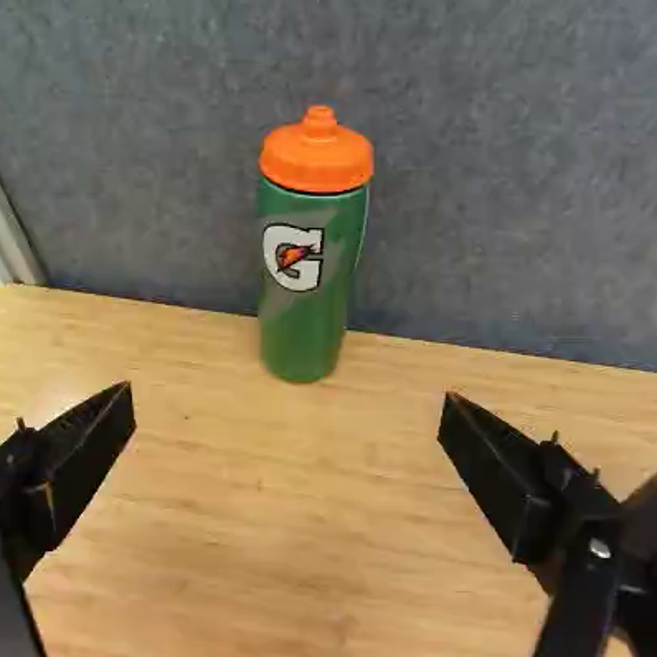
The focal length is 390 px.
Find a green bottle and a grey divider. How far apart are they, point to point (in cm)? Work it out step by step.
Green bottle: at (316, 162), depth: about 22.3 cm
Grey divider: at (565, 71), depth: about 25.7 cm
Offset across the image: about 18.3 cm
Depth offset = 25.7 - 22.3 = 3.4 cm
Total distance = sqrt(offset across the image^2 + depth offset^2) = sqrt(18.3^2 + 3.4^2) = 18.6 cm
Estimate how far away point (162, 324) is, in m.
0.40
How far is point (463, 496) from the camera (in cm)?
28.8
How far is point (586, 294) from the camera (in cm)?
36.7
